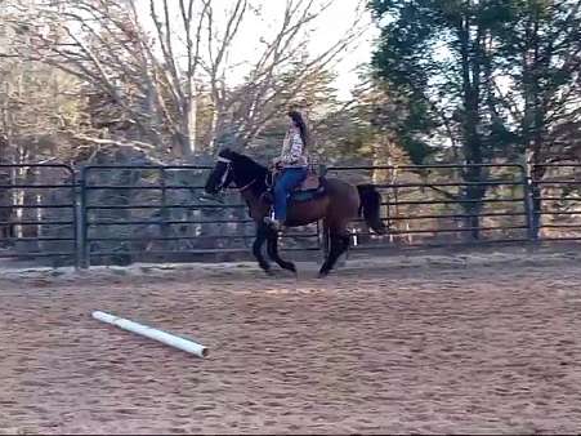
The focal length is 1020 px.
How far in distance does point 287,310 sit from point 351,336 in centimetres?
155

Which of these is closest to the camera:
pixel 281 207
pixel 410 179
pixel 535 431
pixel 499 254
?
pixel 535 431

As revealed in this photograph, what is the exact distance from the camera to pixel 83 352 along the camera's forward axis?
6471mm

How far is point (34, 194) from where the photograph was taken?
58.5 feet

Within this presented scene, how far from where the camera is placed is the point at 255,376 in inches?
226

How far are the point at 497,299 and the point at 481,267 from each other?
12.0 ft

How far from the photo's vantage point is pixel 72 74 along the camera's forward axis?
19.4 metres

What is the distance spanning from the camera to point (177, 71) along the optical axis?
19.6 metres

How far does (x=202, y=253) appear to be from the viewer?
13.2 m

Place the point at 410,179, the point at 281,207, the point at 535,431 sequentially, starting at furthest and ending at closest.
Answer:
the point at 410,179 → the point at 281,207 → the point at 535,431

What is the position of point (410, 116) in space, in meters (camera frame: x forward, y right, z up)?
(17.74, 2.08, 1.76)

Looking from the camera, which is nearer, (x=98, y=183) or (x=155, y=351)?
(x=155, y=351)

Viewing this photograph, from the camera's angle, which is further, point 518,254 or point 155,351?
point 518,254

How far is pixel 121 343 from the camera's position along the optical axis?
6790 millimetres

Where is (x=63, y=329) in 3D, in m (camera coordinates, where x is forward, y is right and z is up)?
(7.46, -1.65, -0.81)

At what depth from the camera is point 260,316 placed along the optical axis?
26.7ft

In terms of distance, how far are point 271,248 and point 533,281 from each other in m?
2.95

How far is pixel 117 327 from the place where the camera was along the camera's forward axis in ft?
24.4

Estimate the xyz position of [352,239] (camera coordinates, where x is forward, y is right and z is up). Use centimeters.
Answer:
(1406, 85, -29)

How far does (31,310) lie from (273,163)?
375cm

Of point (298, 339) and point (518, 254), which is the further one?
point (518, 254)

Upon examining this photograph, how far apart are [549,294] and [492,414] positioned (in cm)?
485

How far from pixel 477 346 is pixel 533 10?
1172 cm
